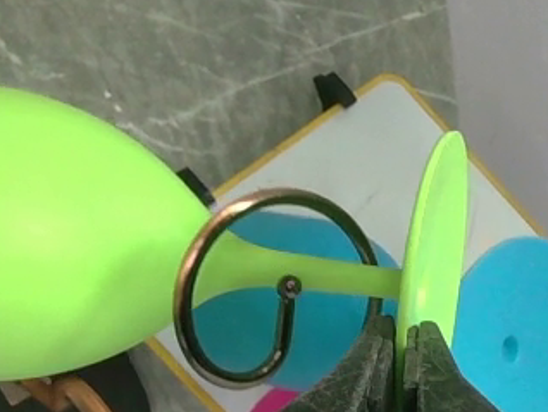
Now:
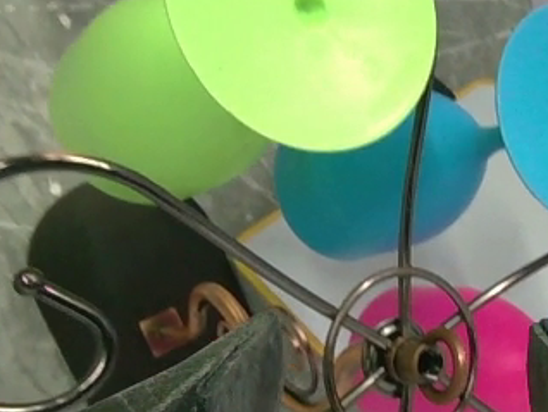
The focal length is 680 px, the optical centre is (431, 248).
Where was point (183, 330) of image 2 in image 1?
hidden
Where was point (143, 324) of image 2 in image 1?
out of view
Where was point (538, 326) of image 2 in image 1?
on the gripper
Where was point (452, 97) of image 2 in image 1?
[352, 98]
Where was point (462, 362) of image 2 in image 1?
moved
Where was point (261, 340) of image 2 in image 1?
on the gripper
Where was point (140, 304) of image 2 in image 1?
out of view
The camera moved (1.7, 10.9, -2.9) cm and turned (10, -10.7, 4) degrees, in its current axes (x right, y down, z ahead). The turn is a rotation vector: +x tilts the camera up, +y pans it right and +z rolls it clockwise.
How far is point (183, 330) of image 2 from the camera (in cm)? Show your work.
In image 1: hidden, so can't triangulate
Depth by eye: about 45.2 cm
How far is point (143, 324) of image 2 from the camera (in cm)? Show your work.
In image 1: out of view, so can't triangulate
Depth by eye: about 44.6 cm
